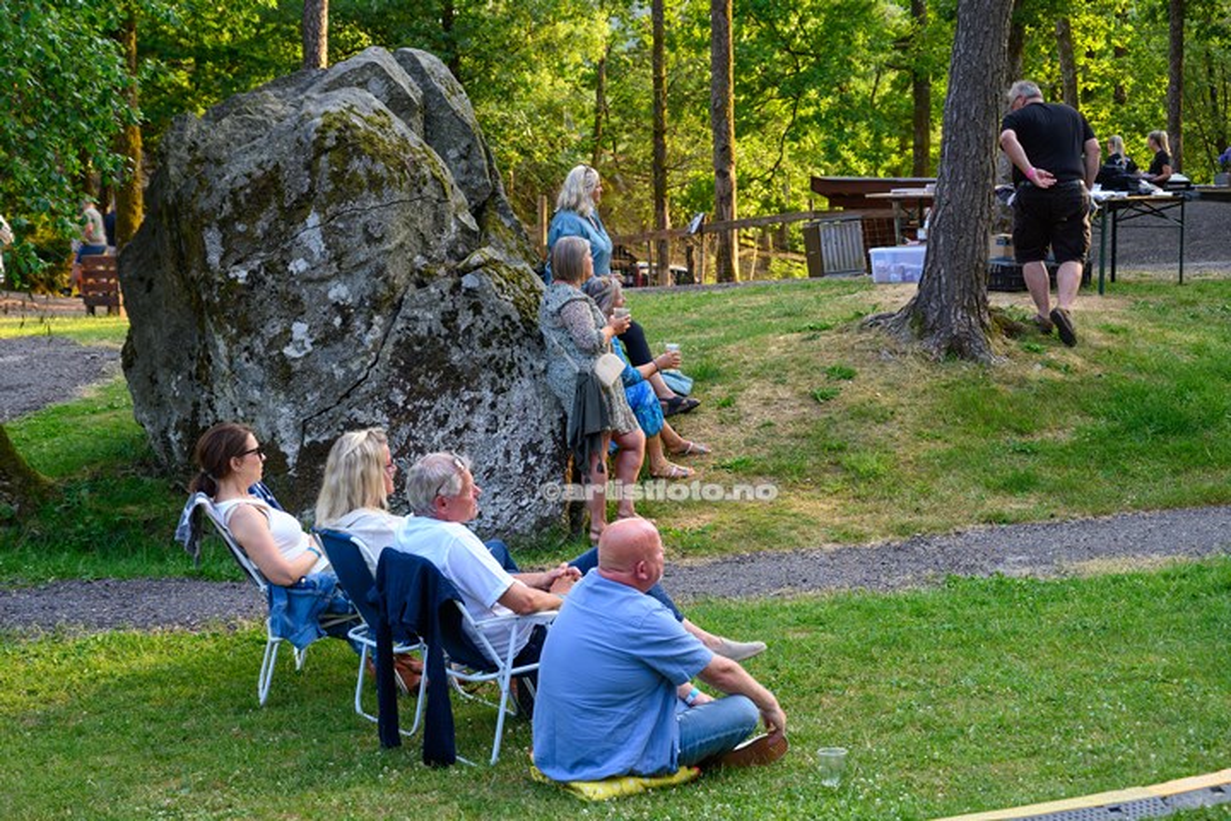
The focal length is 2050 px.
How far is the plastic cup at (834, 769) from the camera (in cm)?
656.3
